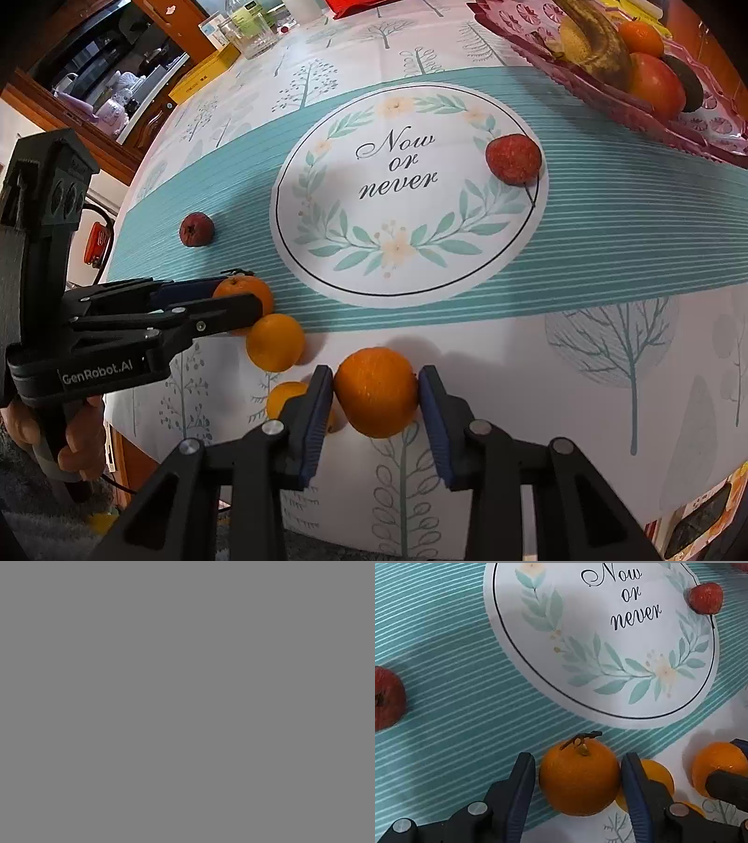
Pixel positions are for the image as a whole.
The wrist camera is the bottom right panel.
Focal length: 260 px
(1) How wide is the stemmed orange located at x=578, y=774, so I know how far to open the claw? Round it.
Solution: About 4 centimetres.
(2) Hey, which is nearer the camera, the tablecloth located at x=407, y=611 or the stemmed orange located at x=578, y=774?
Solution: The stemmed orange.
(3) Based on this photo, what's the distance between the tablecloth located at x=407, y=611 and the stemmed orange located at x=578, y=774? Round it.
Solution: About 14 centimetres.
